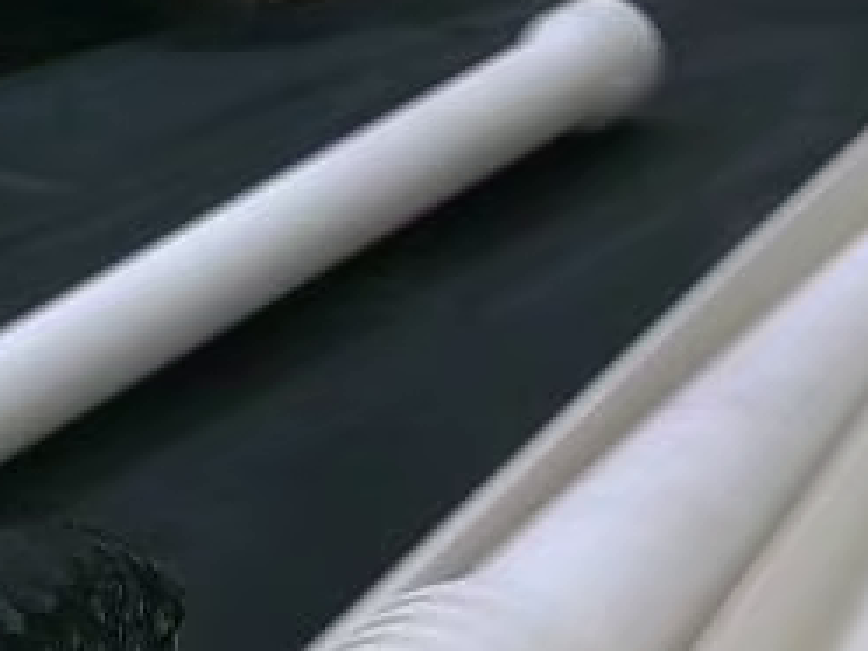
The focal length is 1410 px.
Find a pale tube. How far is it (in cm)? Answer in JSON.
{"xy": [582, 68], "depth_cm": 56.2}
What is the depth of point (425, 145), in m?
0.501
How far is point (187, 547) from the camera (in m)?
0.326
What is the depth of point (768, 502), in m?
0.274
